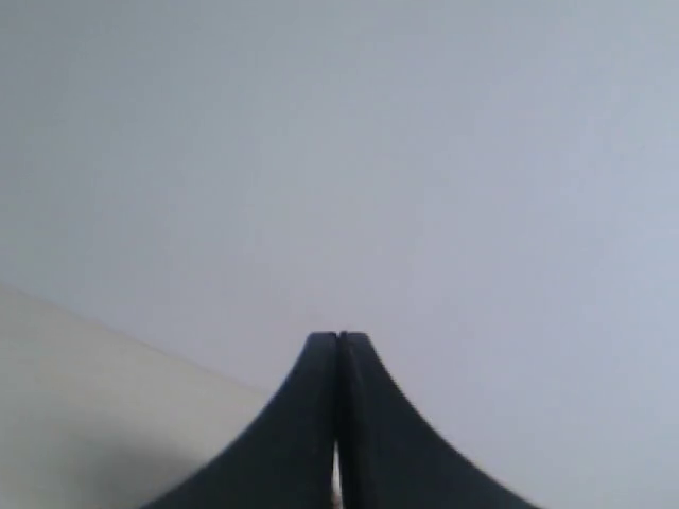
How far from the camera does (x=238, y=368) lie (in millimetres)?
683

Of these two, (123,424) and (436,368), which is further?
(436,368)

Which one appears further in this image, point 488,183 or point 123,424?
point 488,183

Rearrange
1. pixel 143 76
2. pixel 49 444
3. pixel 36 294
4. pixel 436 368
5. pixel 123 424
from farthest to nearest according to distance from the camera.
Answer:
1. pixel 436 368
2. pixel 36 294
3. pixel 143 76
4. pixel 123 424
5. pixel 49 444

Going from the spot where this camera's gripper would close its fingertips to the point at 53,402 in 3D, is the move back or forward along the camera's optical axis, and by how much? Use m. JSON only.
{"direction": "forward", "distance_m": 0.367}

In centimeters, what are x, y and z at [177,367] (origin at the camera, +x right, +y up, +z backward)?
(-20.0, -17.1, -65.7)

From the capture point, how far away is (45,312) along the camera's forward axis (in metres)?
0.621

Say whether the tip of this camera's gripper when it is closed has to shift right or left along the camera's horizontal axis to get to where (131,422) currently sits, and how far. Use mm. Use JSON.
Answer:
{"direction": "left", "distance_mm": 204}

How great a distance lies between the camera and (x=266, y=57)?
586mm

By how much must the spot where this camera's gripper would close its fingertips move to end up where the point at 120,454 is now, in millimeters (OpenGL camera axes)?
(-195, -167, -350)

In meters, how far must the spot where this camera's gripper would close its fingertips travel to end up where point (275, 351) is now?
0.582

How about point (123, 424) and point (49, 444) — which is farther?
point (123, 424)

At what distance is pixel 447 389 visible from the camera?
71.5 cm

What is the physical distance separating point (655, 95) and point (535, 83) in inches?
5.86

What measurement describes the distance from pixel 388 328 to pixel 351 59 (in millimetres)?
338

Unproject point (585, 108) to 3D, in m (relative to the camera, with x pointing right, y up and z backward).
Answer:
(0.294, 0.145, -0.626)

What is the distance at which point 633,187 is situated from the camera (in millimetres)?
660

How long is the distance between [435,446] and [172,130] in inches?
23.04

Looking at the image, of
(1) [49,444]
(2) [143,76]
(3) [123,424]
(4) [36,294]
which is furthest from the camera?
(4) [36,294]

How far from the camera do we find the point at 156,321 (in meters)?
0.660

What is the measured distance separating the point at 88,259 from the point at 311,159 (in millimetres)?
294

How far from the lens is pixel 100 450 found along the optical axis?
1.513ft

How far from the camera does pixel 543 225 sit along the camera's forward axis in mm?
665

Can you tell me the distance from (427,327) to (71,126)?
1.619 feet

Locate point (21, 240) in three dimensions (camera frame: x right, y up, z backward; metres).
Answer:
(-0.372, -0.011, -0.622)

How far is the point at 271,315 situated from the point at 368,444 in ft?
1.990

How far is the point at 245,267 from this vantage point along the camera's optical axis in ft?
2.132
